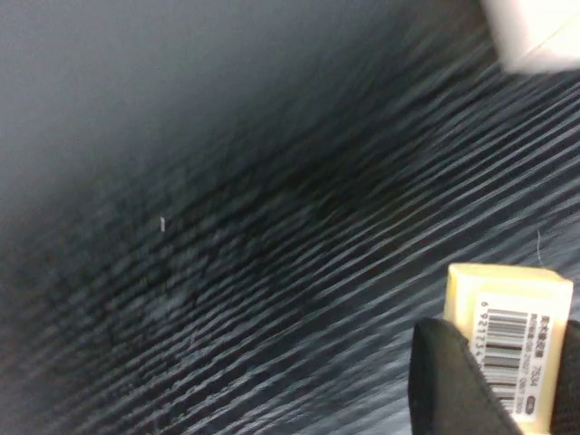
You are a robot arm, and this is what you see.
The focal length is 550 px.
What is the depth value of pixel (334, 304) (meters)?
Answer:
0.180 m
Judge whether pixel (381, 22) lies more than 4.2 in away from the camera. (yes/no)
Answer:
Yes
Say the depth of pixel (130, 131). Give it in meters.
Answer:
0.182 m
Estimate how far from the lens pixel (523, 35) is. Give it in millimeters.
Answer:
157 mm
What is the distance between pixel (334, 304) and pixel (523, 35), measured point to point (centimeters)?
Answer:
9.8 cm
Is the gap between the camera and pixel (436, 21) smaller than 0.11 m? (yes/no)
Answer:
No
